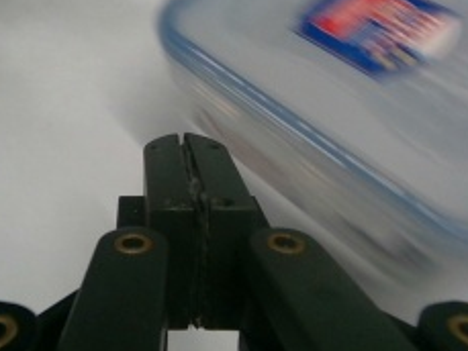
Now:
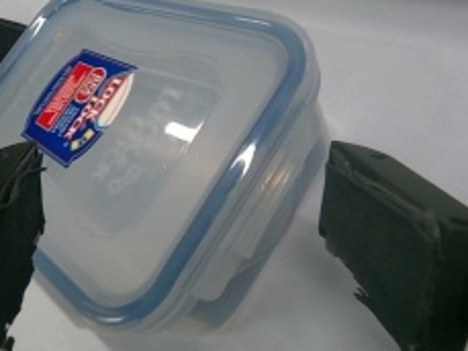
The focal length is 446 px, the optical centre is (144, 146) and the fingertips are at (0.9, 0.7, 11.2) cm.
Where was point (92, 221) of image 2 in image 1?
[428, 142]
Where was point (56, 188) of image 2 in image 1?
[364, 99]
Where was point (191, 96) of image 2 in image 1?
out of view
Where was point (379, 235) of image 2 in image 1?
out of view
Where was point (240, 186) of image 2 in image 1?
out of view
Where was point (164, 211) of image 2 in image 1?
out of view
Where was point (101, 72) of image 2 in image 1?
[406, 4]
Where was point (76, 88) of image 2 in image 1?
[372, 9]
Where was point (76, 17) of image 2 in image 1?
out of view
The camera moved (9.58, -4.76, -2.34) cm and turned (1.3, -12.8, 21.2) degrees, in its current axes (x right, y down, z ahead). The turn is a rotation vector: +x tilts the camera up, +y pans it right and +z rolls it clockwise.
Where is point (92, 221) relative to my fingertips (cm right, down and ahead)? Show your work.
Match in image 1: (428, 142)
Lens distortion: small
Corrected for the turn = (428, 142) rotated by (-1.3, 12.8, -21.2) degrees = (566, 10)
Parallax in x = 566 − 92 = 474 px
Pixels from centre = 566 − 144 = 422 px
Depth = (focal length × move right − pixels from centre × move ahead) ÷ parallax = (446 × 9.58 − 422 × (-2.34)) ÷ 474 = (4272.68 − (-987.48)) ÷ 474 = 5260.16 ÷ 474 = 11.1 cm
Right of the camera = (x − centre x) × depth ÷ focal length = (92 − 144) × 11.1 ÷ 446 = -1.3 cm
Down from the camera = (y − centre y) × depth ÷ focal length = (221 − 146) × 11.1 ÷ 446 = 1.9 cm
Offset = (right, down, depth) − fingertips = (-1.3, 1.9, 11.1) − (0.9, 0.7, 11.2) = (-2.2, 1.2, -0.1) cm
Would closing now pinch that exact spot? maybe
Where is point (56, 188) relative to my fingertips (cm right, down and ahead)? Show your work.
Match in image 1: (364, 99)
Lens distortion: small
Corrected for the turn = (364, 99) rotated by (-1.3, 12.8, -21.2) degrees = (465, -4)
Parallax in x = 465 − 56 = 409 px
Pixels from centre = 465 − 144 = 321 px
Depth = (focal length × move right − pixels from centre × move ahead) ÷ parallax = (446 × 9.58 − 321 × (-2.34)) ÷ 409 = (4272.68 − (-751.14)) ÷ 409 = 5023.82 ÷ 409 = 12.3 cm
Right of the camera = (x − centre x) × depth ÷ focal length = (56 − 144) × 12.3 ÷ 446 = -2.4 cm
Down from the camera = (y − centre y) × depth ÷ focal length = (188 − 146) × 12.3 ÷ 446 = 1.2 cm
Offset = (right, down, depth) − fingertips = (-2.4, 1.2, 12.3) − (0.9, 0.7, 11.2) = (-3.3, 0.5, 1.1) cm
Would closing now pinch that exact spot? maybe
